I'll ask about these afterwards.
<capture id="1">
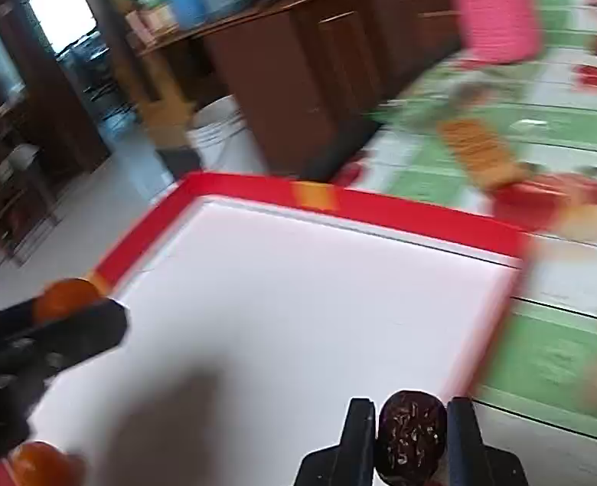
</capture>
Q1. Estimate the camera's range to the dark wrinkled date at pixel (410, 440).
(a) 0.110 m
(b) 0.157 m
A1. a

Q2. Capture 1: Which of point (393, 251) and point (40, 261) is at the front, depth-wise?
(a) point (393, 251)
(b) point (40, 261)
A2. a

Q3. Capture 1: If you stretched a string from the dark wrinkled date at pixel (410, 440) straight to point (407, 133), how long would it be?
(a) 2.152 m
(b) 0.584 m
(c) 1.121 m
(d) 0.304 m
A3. d

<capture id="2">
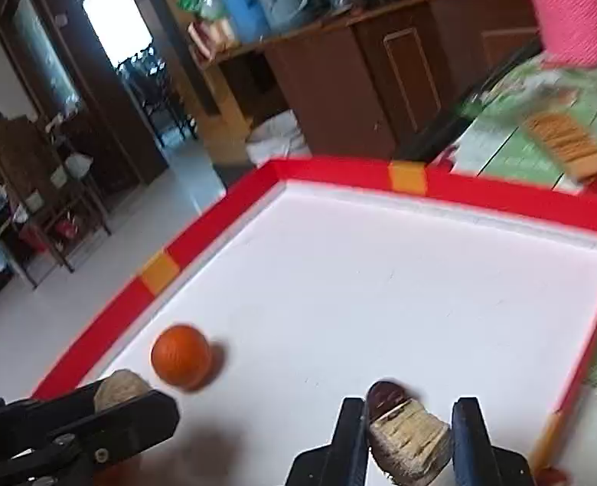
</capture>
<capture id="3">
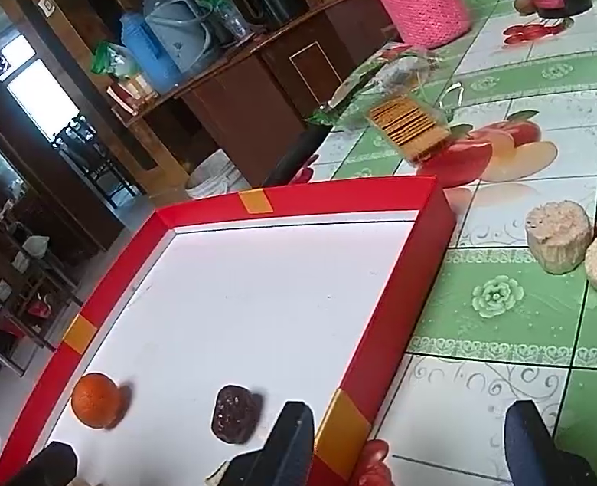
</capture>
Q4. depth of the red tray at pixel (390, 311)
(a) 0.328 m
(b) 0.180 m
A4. b

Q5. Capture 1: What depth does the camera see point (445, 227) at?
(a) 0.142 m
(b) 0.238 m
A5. b

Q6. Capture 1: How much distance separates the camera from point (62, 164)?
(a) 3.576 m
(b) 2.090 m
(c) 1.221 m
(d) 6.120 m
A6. a

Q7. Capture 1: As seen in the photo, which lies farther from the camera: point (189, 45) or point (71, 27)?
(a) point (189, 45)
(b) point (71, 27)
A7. b

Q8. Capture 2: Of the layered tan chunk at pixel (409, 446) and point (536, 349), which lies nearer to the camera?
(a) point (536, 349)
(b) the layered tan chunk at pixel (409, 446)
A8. b

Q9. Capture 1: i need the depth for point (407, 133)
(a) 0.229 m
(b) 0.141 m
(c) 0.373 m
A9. c

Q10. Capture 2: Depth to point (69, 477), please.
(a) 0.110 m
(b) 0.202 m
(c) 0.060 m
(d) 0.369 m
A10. a

